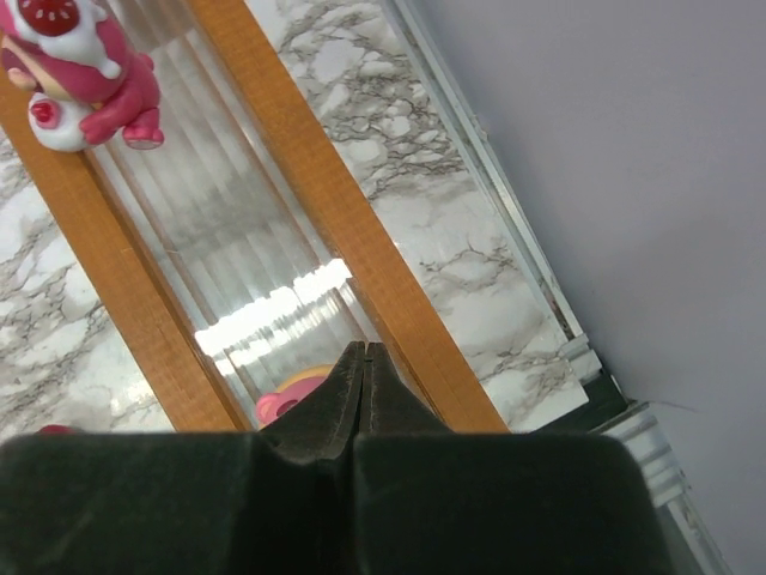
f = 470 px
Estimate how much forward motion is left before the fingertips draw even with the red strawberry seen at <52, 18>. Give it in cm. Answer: 5.4 centimetres
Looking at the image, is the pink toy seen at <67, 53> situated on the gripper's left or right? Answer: left
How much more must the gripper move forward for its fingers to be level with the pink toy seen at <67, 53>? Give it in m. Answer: 0.054 metres
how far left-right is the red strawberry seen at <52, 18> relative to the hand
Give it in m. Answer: 0.082 metres to the left
